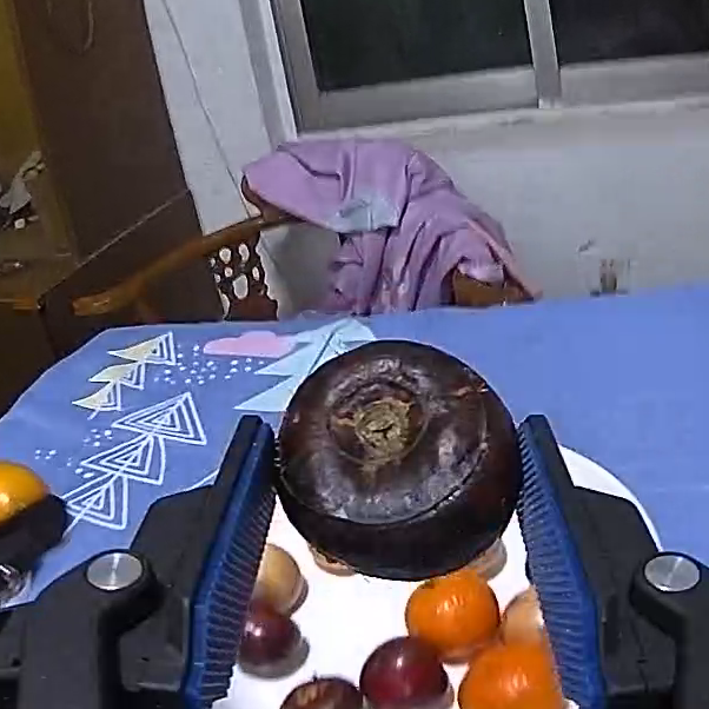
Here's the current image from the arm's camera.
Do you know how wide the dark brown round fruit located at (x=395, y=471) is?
It measures about 4.0 cm.
